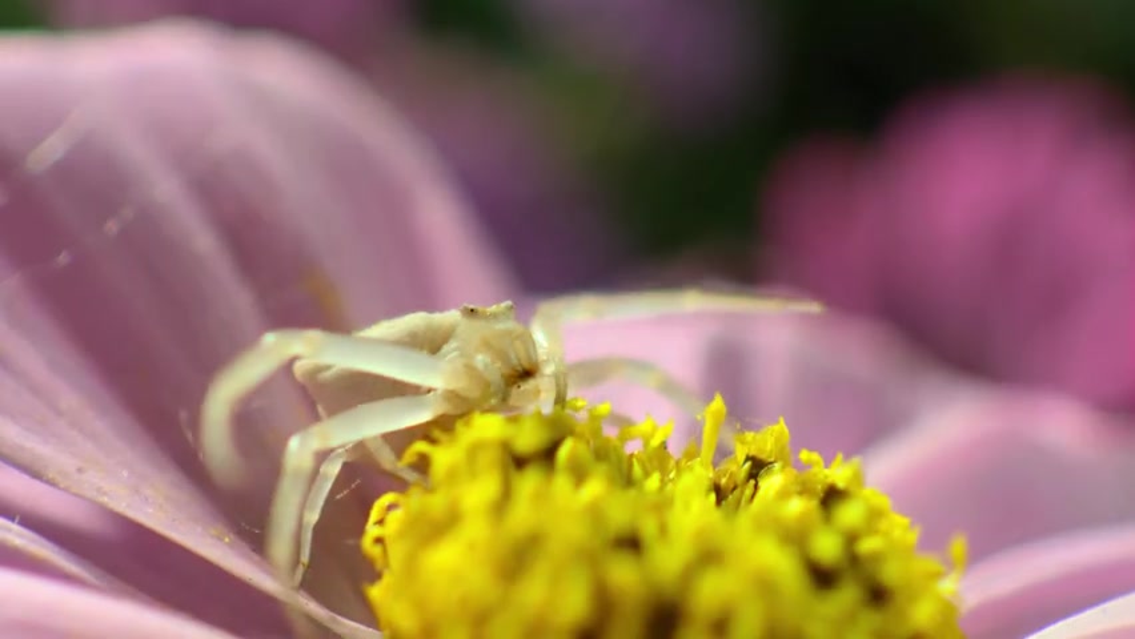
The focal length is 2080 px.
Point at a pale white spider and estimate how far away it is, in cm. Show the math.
Pixel: (425, 385)
Endpoints: (207, 454), (814, 305)
Span in the image = sqrt((814 - 207)^2 + (454 - 305)^2) = 625 px
Physical span ≈ 1.6 cm
Depth = focal length * physical span / span in the image = 2080 * 1.6 / 625 = 5.3 cm
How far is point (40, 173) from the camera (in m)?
0.061
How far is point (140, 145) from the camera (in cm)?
6.6
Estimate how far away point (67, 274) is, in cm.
5.9
